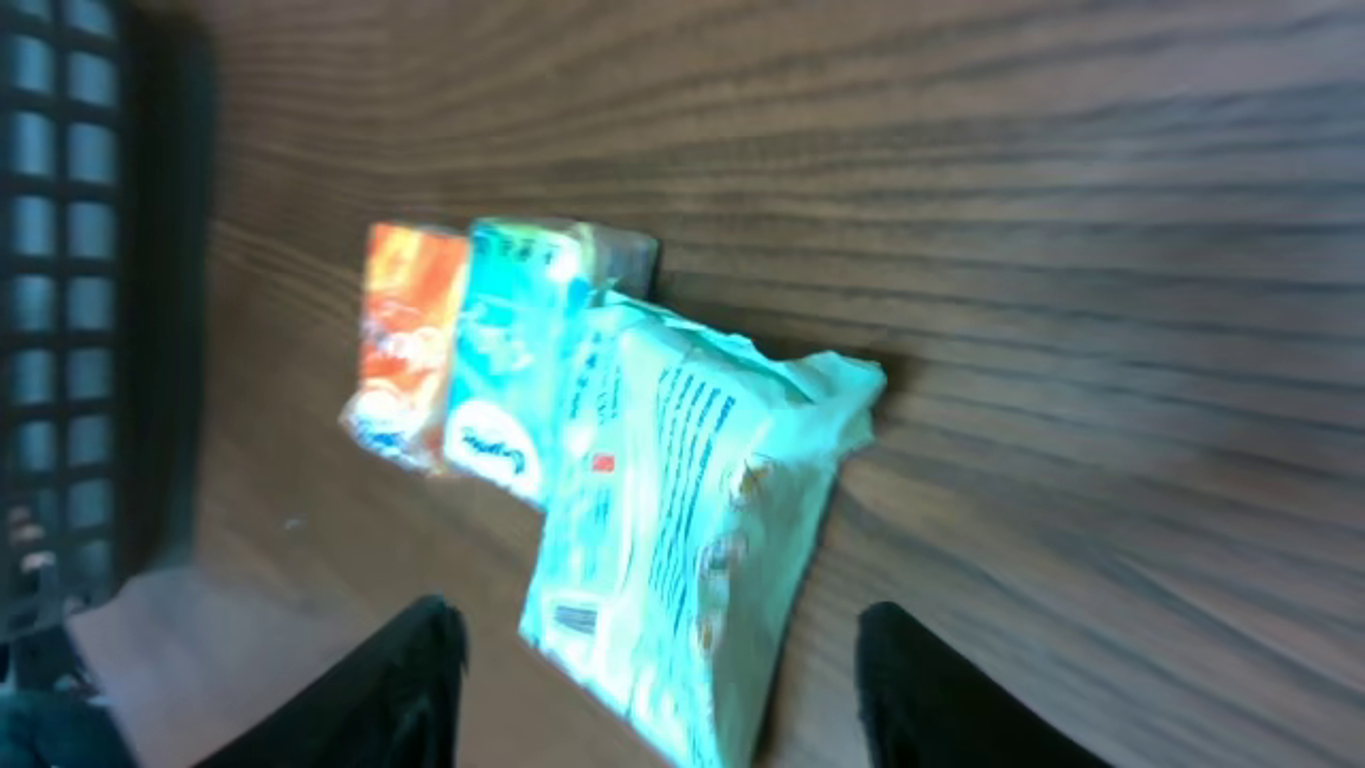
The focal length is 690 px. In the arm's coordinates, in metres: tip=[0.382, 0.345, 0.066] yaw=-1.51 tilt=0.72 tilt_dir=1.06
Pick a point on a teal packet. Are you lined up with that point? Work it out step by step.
Teal packet: at (709, 429)
Spot straight below the gripper: (873, 522)
Error right in the image ≈ -0.018 m
Error up in the image ≈ 0.023 m
Image right, in the arm's axes = (cos(yaw), sin(yaw)) = (cos(-1.51), sin(-1.51)) = (0.061, -0.998)
Image up, in the arm's axes = (-sin(yaw), cos(yaw)) = (0.998, 0.061)
Move = error right * image right + error up * image up = -0.018 * (0.061, -0.998) + 0.023 * (0.998, 0.061) = (0.022, 0.019) m
New position = tip + move = (0.382, 0.345) + (0.022, 0.019) = (0.404, 0.364) m
Length of the move = sqrt(0.022^2 + 0.019^2) = 0.029 m
Lined up (within 0.02 m)? 0.029 >= 0.02, so no
